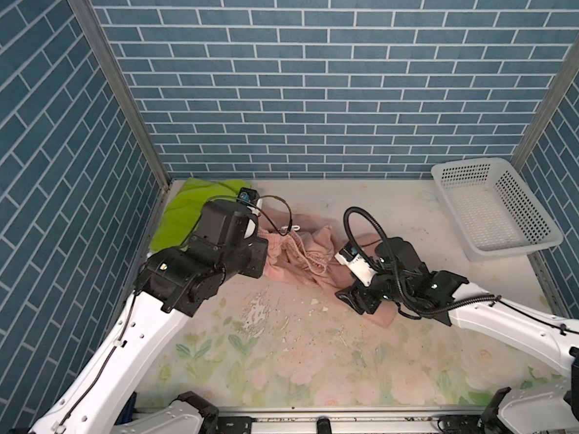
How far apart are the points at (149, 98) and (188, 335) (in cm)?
67.8
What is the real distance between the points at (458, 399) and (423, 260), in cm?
37.2
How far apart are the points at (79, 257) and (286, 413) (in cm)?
60.0
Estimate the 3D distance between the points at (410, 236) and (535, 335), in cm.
60.5
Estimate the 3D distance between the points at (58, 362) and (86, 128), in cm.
53.9
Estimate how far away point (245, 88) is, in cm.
102.2
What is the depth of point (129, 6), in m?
0.857
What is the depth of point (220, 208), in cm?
49.2
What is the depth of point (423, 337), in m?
0.895
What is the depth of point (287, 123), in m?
1.113
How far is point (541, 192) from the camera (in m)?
1.108
